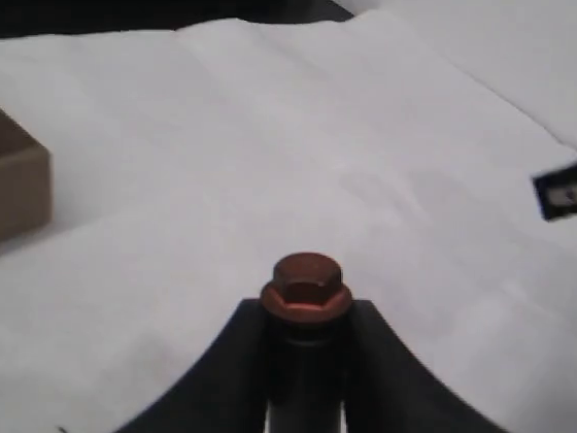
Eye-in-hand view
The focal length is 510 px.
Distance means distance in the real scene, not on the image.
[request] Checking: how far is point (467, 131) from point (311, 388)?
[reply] 52.6 centimeters
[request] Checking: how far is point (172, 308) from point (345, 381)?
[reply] 18.4 centimeters
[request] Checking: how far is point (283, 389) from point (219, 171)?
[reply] 28.1 centimeters
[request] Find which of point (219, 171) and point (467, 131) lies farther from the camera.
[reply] point (467, 131)
